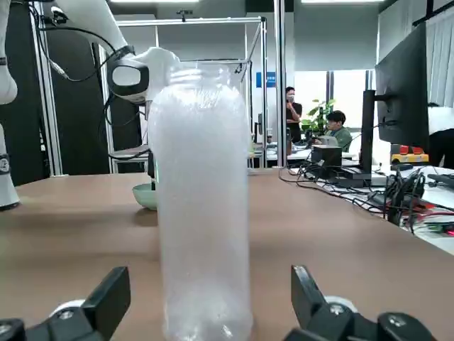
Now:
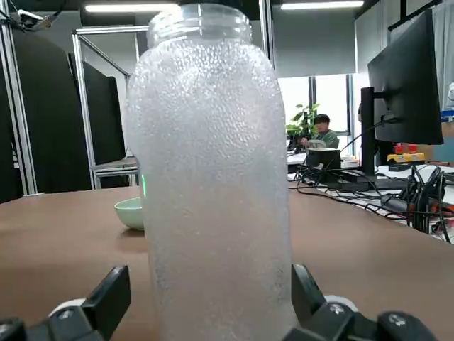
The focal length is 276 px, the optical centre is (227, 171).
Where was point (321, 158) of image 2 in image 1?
[324, 155]
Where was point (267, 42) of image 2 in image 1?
[280, 41]
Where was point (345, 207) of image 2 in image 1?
[336, 200]
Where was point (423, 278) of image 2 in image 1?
[376, 257]
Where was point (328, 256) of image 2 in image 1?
[306, 237]
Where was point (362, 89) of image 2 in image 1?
[365, 92]
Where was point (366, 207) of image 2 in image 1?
[353, 201]
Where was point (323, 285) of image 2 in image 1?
[295, 257]
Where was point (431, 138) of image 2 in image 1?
[419, 142]
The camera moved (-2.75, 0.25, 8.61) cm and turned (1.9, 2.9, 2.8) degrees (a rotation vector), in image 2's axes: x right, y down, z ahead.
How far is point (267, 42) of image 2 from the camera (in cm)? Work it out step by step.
In image 1: (280, 41)
Lens distortion: small
Without the rotation = (280, 41) rotated by (-1.9, -2.9, -2.8) degrees = (259, 51)
Shift in y = 51 - 42 = 9 px, too small to triangulate
Depth ~ 124.2 cm
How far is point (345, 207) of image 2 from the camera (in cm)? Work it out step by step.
In image 1: (336, 200)
Lens distortion: small
Without the rotation = (336, 200) rotated by (-1.9, -2.9, -2.8) degrees = (322, 204)
Shift in x = 322 - 345 = -23 px
Pixels from centre = 322 - 227 = 95 px
Depth = (focal length * move right - pixels from centre * move ahead) / shift = (276 * (-2.75) - 95 * 8.61) / (-23) = (-759 - 817.95) / (-23) = -1576.95 / (-23) = 68.6 cm
